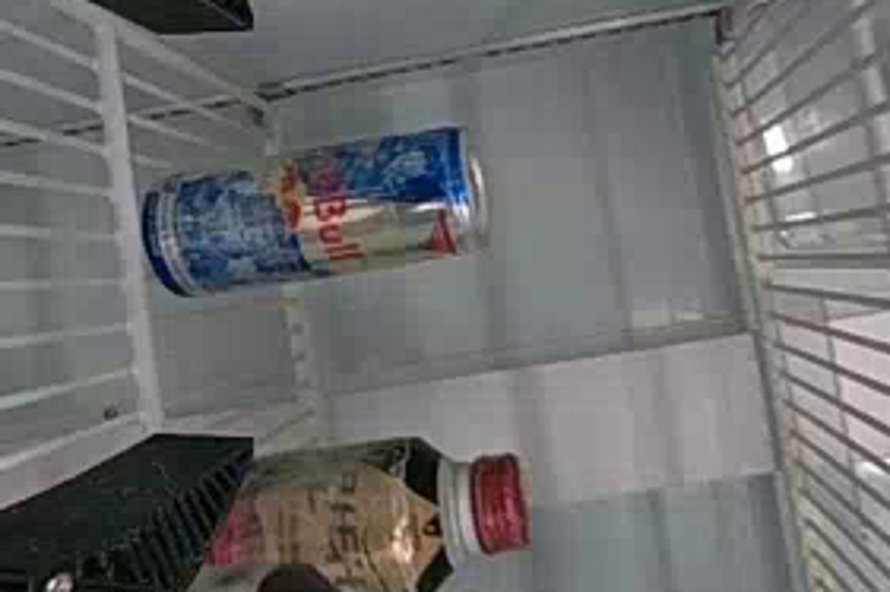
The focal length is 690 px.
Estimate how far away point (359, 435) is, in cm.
42.3
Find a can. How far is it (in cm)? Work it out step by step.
Pixel: (362, 207)
Edge pixels: (147, 242), (482, 187)
Size in pixels = √((482 - 147)² + (242 - 187)²) = 339 px
Physical size ≈ 13.3 cm
Depth = focal length × physical size / size in pixels = 690 × 13.3 / 339 = 27.1 cm
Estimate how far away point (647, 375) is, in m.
0.409
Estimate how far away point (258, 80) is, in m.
0.394
